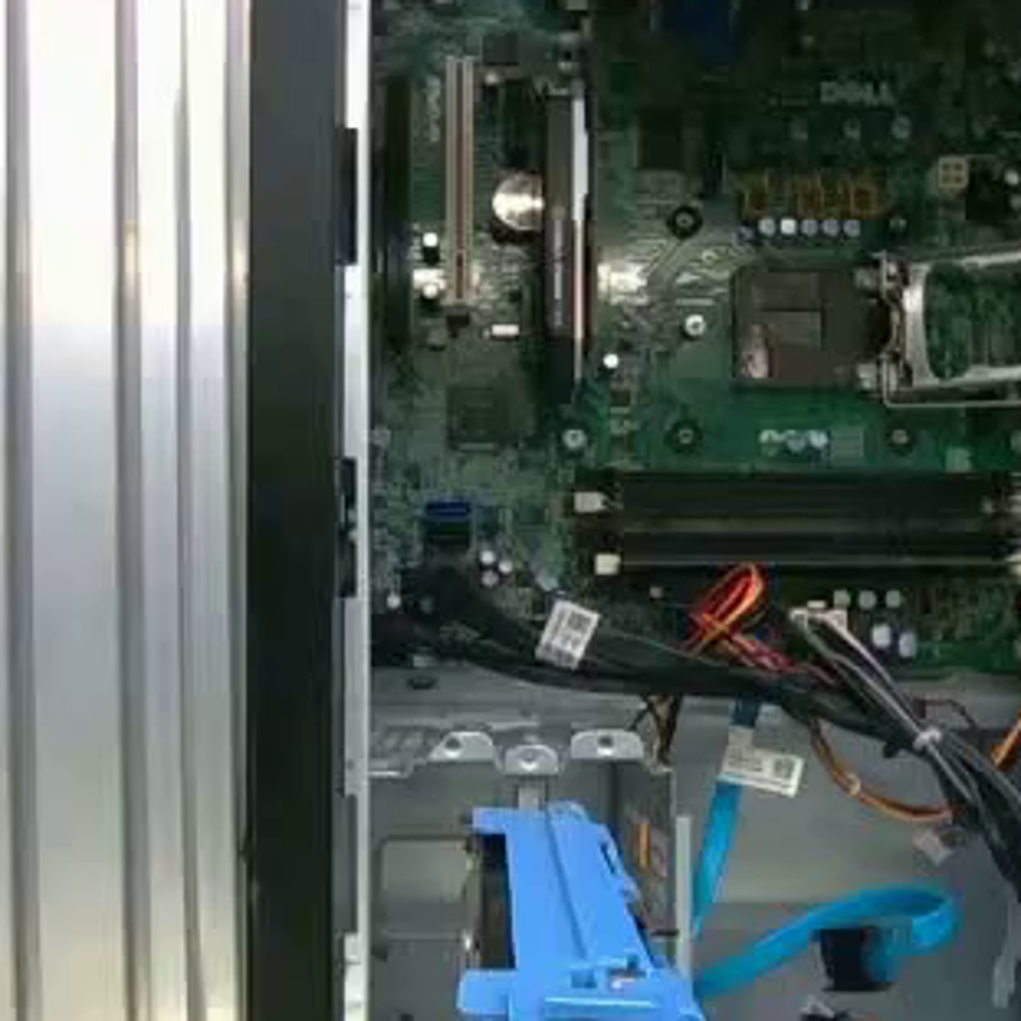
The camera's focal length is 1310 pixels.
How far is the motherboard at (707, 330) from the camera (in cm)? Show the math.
Actual size ~ 20.9 cm
Edge pixels: (684, 605), (734, 13)
Apparent size = sqrt((734 - 684)**2 + (605 - 13)**2) = 594 px
Depth = focal length * actual size / apparent size = 1310 * 20.9 / 594 = 46.1 cm
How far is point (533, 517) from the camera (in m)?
0.449
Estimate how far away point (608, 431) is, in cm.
45.1
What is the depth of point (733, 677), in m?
0.380
